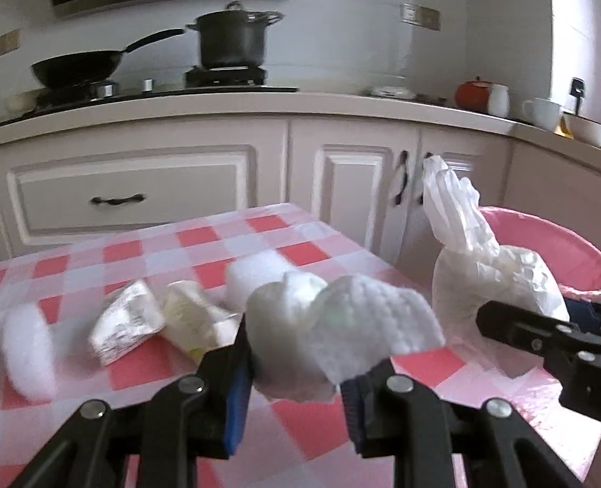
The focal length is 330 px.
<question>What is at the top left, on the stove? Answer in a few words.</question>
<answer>A black frying pan</answer>
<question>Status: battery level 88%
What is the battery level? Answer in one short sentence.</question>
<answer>The battery level is 88%.</answer>
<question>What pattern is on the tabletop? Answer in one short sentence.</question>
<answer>It has a red and white checkered pattern.</answer>
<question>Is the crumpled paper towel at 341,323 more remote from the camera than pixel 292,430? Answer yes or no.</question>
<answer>no</answer>
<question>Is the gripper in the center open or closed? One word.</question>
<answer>Open</answer>
